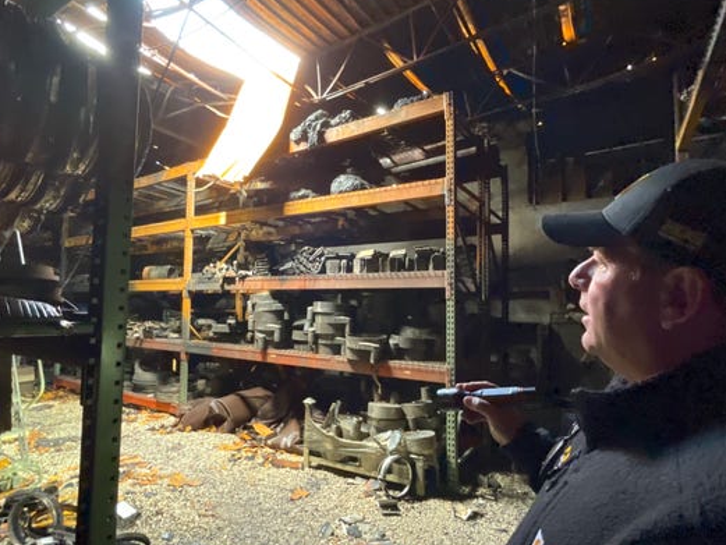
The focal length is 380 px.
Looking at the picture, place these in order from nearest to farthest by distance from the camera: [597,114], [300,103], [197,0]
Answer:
[197,0] → [300,103] → [597,114]

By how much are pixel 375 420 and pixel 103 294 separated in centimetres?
290

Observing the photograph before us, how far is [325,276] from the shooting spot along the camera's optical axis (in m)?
3.83

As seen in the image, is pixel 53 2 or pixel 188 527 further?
pixel 188 527

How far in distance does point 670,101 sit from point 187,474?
6761mm

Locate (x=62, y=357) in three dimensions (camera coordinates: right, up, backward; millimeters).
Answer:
(-854, -242, -975)

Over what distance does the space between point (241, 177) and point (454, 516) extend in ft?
12.3

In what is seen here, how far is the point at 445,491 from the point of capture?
313cm

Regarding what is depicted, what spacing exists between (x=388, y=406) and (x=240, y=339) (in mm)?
2294

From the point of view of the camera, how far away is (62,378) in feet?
19.8

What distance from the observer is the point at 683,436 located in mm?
658

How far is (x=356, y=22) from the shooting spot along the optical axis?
3790 mm

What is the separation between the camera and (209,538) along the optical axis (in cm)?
235

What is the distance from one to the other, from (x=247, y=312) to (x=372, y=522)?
113 inches

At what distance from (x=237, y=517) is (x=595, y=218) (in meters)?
2.94

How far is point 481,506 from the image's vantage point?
2.97m

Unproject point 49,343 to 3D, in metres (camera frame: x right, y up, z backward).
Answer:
(-0.88, -0.20, -0.96)

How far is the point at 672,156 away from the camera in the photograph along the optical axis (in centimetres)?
497

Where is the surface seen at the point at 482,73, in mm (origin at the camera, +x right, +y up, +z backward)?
(1501, 2558, -5081)

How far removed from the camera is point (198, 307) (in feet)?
18.9

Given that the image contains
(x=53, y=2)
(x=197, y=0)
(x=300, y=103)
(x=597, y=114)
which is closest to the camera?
(x=53, y=2)

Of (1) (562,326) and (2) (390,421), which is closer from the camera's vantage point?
(2) (390,421)

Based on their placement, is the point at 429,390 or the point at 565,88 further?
the point at 565,88
